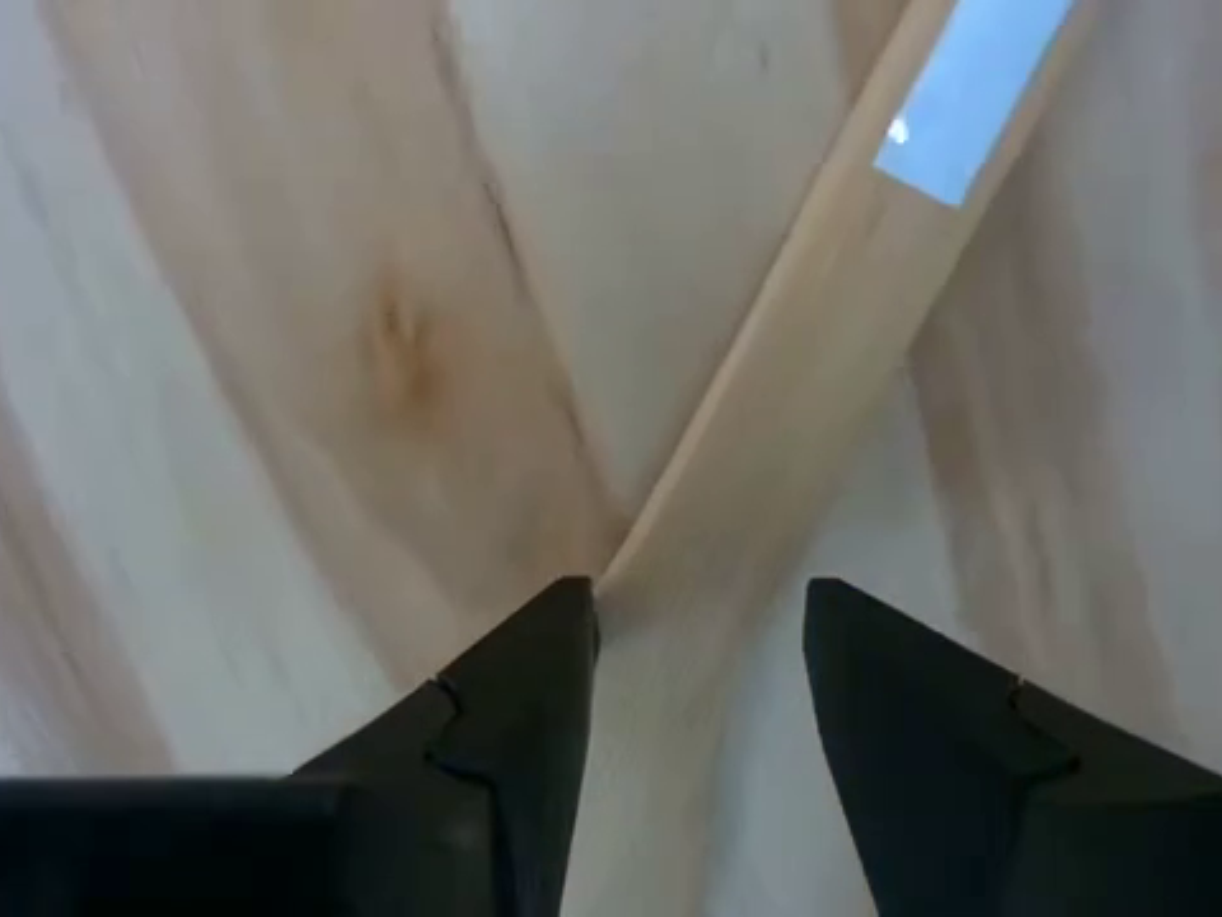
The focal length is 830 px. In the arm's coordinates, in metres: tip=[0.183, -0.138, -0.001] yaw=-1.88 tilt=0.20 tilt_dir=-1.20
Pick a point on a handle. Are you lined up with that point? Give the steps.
Handle: pixel (798, 434)
Going straight down, the gripper lands at: (699, 605)
Gap right in the picture ≈ 0.011 m
Gap up in the picture ≈ 0.024 m
Picture right, in the arm's axes = (cos(yaw), sin(yaw)) = (cos(-1.88), sin(-1.88)) = (-0.304, -0.953)
Picture up, in the arm's axes = (-sin(yaw), cos(yaw)) = (0.953, -0.304)
Move = gap right · picture right + gap up · picture up = 0.011 · (-0.304, -0.953) + 0.024 · (0.953, -0.304) = (0.020, -0.018) m
New position = tip + move = (0.183, -0.138) + (0.020, -0.018) = (0.203, -0.156) m
Distance to move = √(0.020² + (-0.018)²) = 0.027 m
Lined up (within 0.02 m)? 0.027 ≥ 0.02, so no
